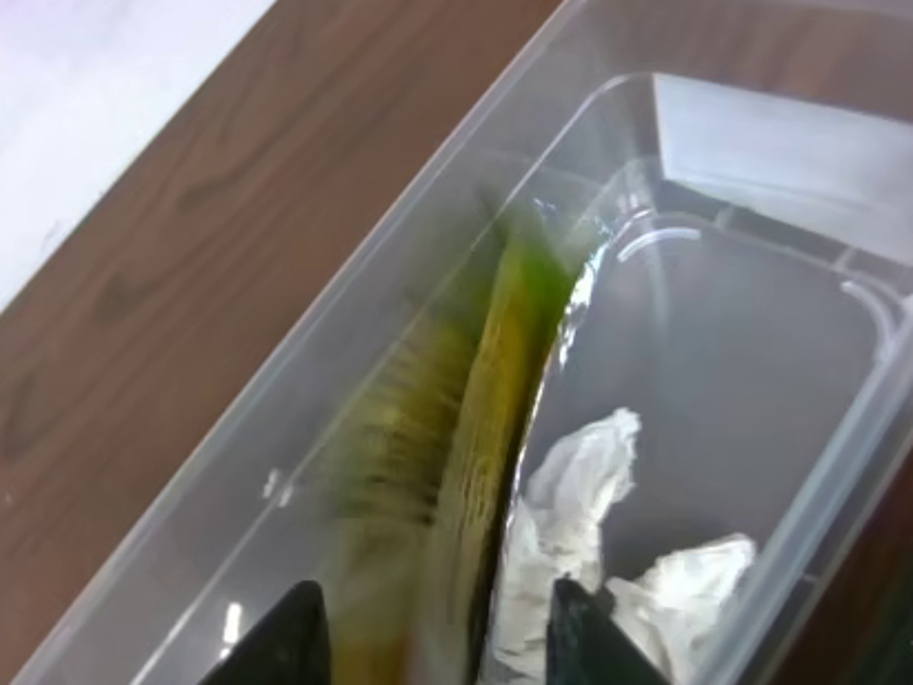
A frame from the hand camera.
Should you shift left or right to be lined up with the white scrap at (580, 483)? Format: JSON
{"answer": "right"}

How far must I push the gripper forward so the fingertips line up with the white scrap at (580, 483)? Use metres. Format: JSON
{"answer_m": 0.132}

